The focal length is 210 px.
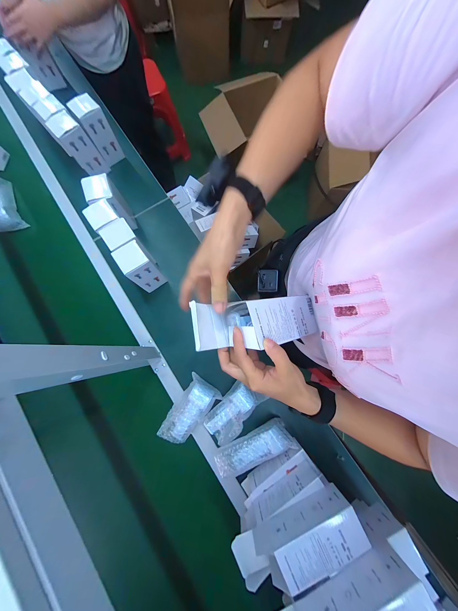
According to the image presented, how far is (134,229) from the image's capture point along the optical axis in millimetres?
712

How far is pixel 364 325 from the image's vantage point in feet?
0.731

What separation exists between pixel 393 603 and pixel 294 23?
2782 mm

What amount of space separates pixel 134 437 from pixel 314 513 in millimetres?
606

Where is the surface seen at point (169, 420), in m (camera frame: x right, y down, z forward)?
(-0.164, 0.315, 0.577)

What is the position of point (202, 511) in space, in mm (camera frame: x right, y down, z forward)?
(-98, 760, 772)

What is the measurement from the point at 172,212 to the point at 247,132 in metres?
1.171

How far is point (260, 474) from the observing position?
53.8cm

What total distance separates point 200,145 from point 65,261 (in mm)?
1553

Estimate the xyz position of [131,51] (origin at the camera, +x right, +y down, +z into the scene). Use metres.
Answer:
(-0.368, -0.964, 0.795)

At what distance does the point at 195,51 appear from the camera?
64.71 inches

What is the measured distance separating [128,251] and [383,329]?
54.3cm

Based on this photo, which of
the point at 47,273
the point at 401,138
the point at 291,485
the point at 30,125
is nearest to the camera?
the point at 401,138

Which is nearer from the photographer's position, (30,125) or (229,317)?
(229,317)

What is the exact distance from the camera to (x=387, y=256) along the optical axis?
187 millimetres

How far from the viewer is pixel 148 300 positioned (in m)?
0.680

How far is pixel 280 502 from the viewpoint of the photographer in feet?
1.468

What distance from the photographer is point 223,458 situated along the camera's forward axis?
530 millimetres

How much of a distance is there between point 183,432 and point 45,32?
4.219ft

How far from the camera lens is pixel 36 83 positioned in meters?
0.608

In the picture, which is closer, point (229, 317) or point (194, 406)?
point (229, 317)

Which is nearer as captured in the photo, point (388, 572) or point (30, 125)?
point (388, 572)

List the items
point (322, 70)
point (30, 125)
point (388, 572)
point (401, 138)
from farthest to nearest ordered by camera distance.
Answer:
point (30, 125)
point (388, 572)
point (322, 70)
point (401, 138)
